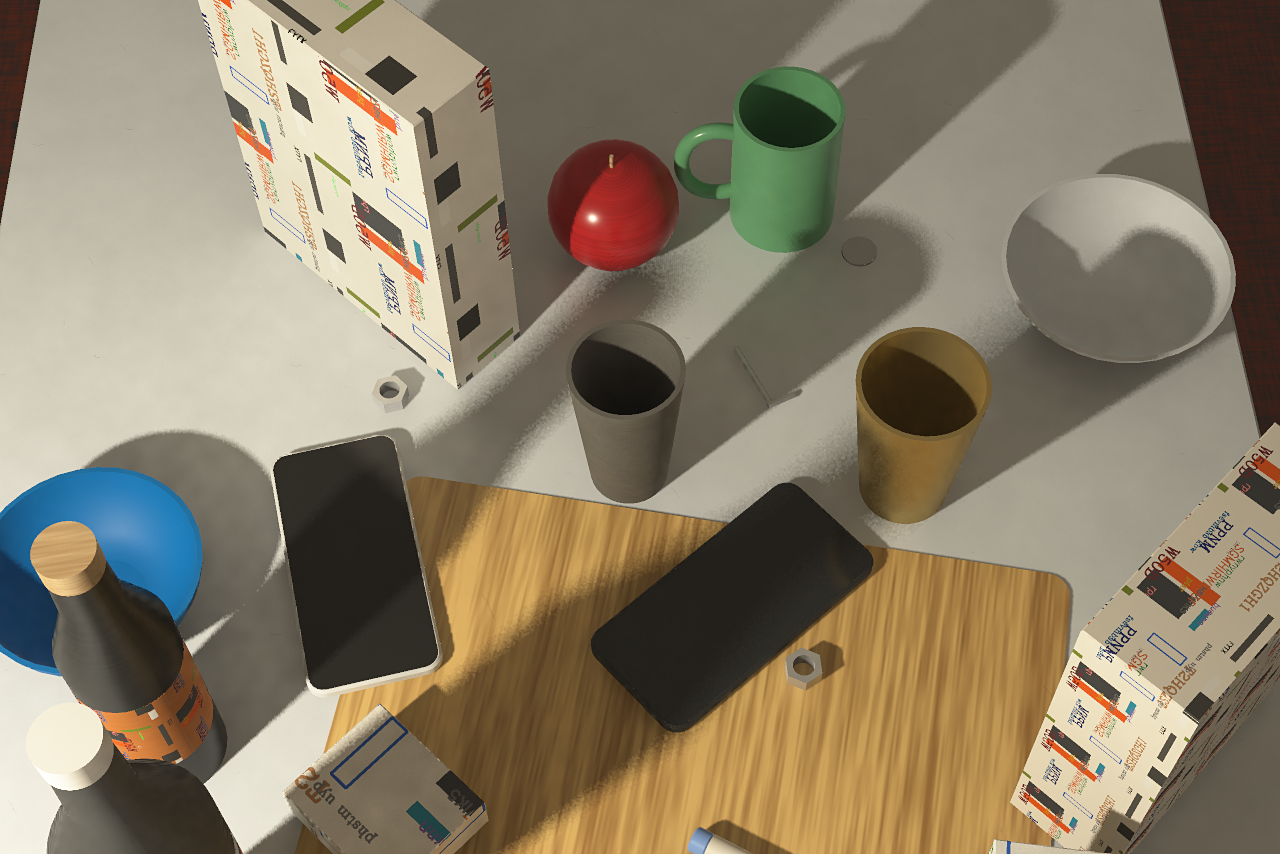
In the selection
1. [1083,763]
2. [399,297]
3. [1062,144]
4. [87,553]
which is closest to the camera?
[87,553]

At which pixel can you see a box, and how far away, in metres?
[1165,669], 0.865 metres

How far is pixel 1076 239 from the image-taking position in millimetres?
1250

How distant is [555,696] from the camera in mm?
1095

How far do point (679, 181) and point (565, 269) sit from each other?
0.302 feet

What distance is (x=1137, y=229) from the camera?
4.095ft

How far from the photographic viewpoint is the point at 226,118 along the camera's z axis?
1322 mm

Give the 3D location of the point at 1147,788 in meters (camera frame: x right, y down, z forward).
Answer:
(0.242, 0.172, 0.929)

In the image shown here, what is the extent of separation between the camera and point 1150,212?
124.4 cm

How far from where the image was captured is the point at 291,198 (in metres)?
1.19

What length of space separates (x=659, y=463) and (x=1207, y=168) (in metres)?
1.53

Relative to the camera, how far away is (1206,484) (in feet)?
3.82

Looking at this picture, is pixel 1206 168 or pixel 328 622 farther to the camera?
pixel 1206 168

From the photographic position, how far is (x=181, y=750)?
102.8cm

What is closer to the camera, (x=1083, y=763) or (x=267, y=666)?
(x=1083, y=763)

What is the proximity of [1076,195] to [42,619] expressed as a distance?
68.4 cm

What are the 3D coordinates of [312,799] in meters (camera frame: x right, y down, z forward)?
(-0.174, 0.198, 1.035)

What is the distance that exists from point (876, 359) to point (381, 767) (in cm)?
35.2
